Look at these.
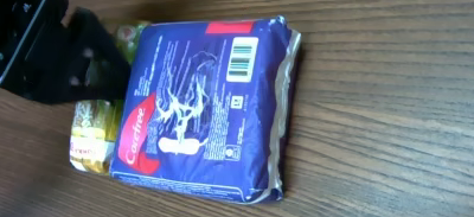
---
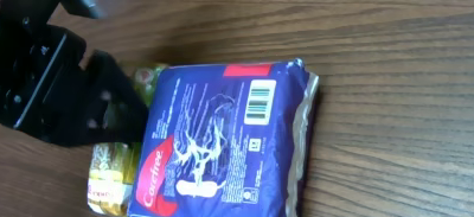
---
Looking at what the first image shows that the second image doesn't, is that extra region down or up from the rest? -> down
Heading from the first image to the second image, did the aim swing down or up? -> up
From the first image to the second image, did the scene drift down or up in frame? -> down
